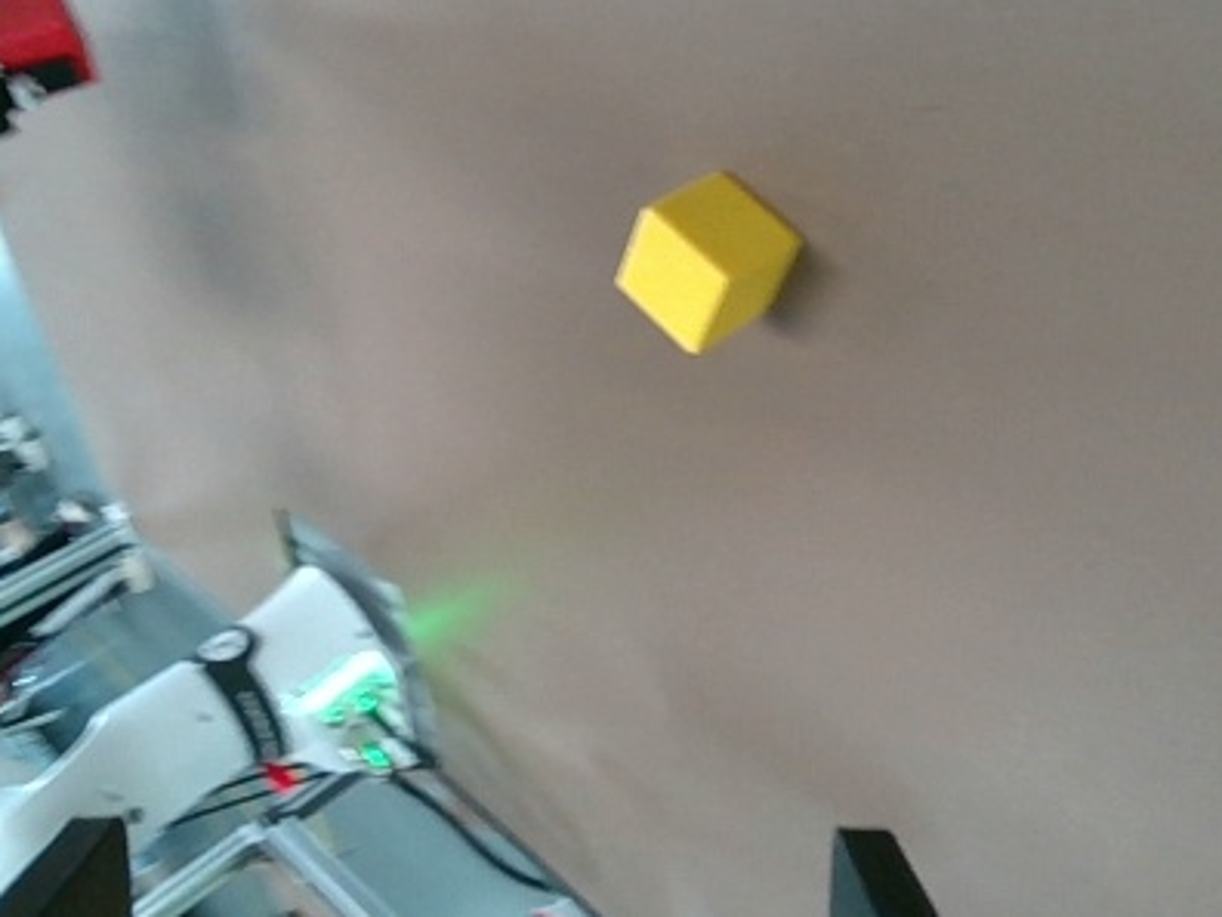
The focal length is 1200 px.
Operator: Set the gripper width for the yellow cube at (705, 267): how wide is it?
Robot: 6.7 cm
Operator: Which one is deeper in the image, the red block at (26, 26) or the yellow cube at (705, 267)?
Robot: the red block
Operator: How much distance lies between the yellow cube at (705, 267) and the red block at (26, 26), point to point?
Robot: 50.2 cm
